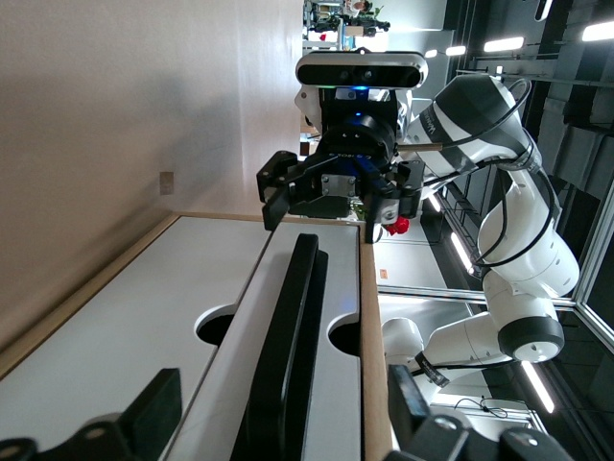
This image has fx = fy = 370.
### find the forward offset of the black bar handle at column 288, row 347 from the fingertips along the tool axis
1.2 cm

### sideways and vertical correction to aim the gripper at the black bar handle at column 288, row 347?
Right by 0.0 cm, up by 0.8 cm

